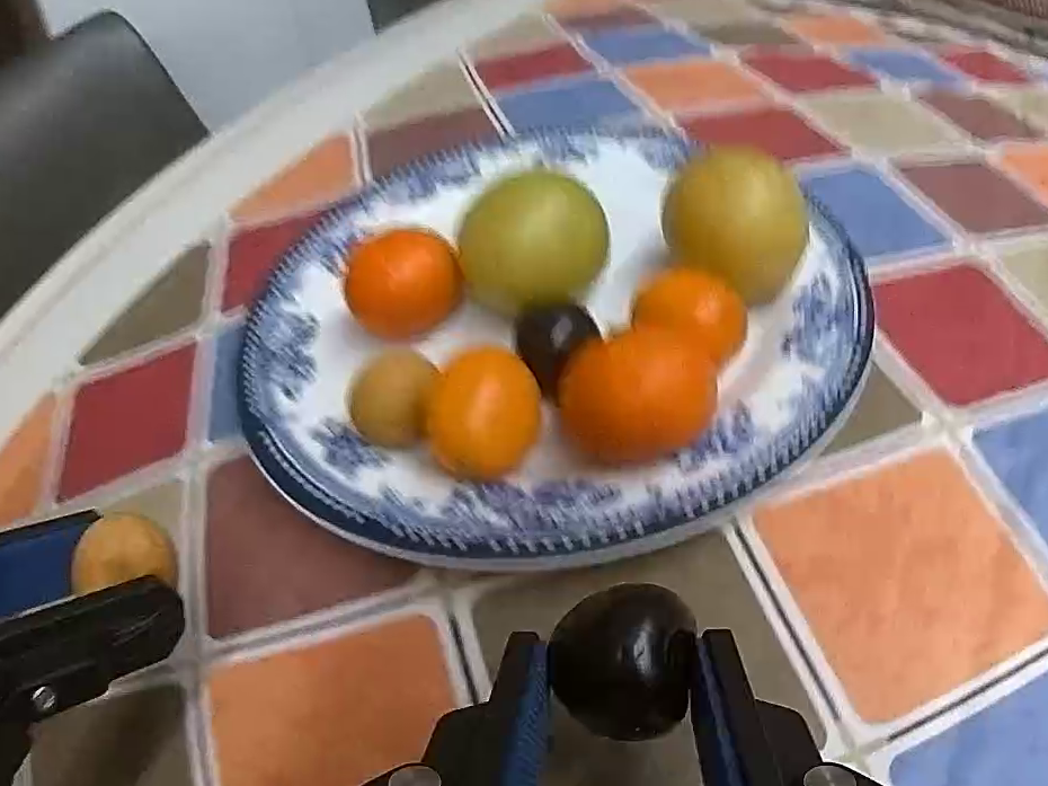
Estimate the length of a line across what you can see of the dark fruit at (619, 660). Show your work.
Actual size ~ 2.6 cm
Endpoints: (611, 738), (627, 584)
Size in pixels = sqrt((627 - 611)**2 + (738 - 584)**2) = 155 px
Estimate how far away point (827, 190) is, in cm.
27.7
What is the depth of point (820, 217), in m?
0.242
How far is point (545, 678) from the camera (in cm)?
11.2
